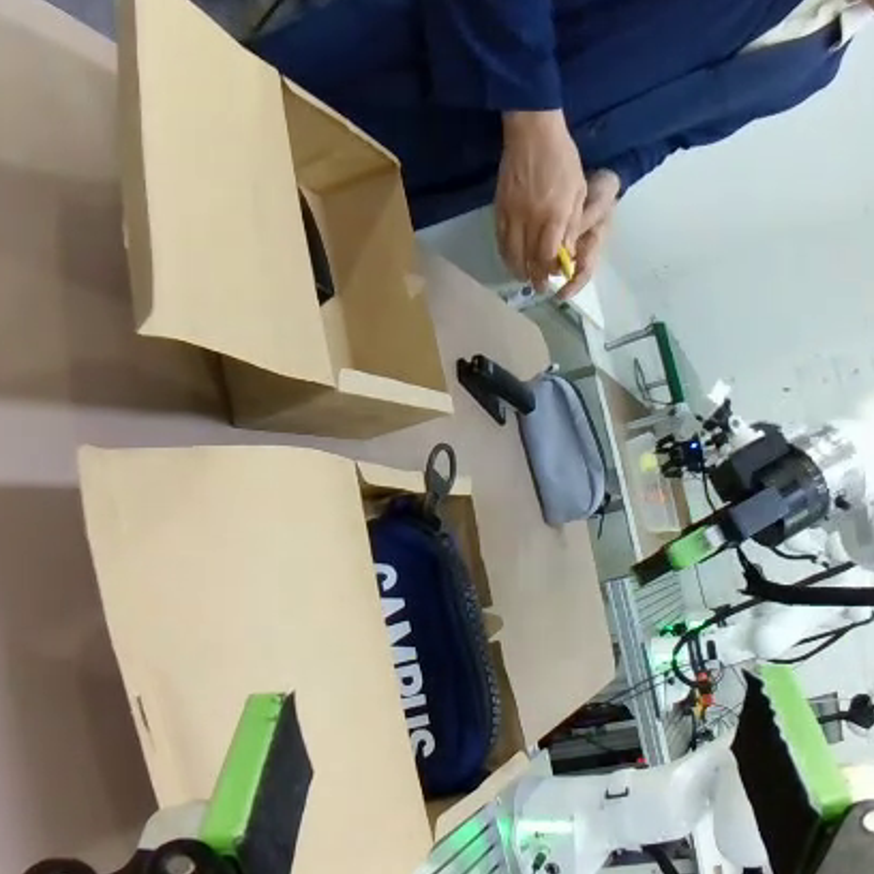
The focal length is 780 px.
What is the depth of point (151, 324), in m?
0.296
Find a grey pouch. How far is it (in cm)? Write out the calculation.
Pixel: (562, 440)
Endpoints: (545, 373), (581, 518)
Apparent size = sqrt((581 - 545)^2 + (518 - 373)^2) = 149 px
Physical size ≈ 22.2 cm
Depth = focal length * physical size / apparent size = 780 * 22.2 / 149 = 116.2 cm
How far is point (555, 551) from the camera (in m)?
1.074
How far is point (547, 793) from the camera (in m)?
1.059
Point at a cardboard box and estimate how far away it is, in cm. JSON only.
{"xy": [234, 568], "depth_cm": 35.4}
